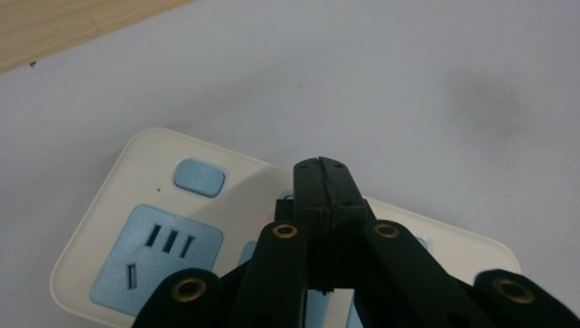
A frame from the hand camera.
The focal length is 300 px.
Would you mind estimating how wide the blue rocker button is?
0.5 inches.

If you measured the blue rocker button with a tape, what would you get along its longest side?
0.8 inches.

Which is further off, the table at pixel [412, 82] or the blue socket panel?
The table.

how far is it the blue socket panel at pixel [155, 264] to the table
6.7 inches.

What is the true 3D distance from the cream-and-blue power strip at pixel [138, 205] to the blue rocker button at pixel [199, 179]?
0.9 inches.

